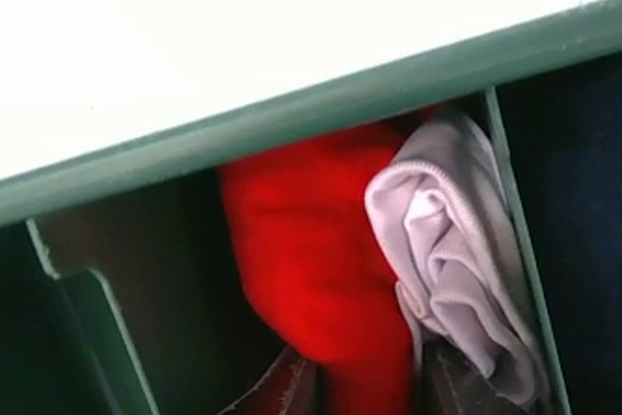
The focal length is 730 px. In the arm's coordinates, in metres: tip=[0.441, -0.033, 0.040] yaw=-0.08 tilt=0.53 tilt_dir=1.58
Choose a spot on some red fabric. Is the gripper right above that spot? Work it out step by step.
Red fabric: at (317, 274)
Spot straight below the gripper: (375, 342)
Offset right in the picture ~ -0.007 m
Offset up in the picture ~ 0.025 m
Picture right, in the arm's axes = (cos(yaw), sin(yaw)) = (cos(-0.08), sin(-0.08)) = (0.997, -0.080)
Picture up, in the arm's axes = (-sin(yaw), cos(yaw)) = (0.080, 0.997)
Move = offset right * picture right + offset up * picture up = -0.007 * (0.997, -0.080) + 0.025 * (0.080, 0.997) = (-0.005, 0.025) m
Goal = tip + move = (0.441, -0.033) + (-0.005, 0.025) = (0.436, -0.008) m
Distance to move = sqrt((-0.005)**2 + 0.025**2) = 0.025 m
Lined up (within 0.02 m)? 0.025 >= 0.02, so no
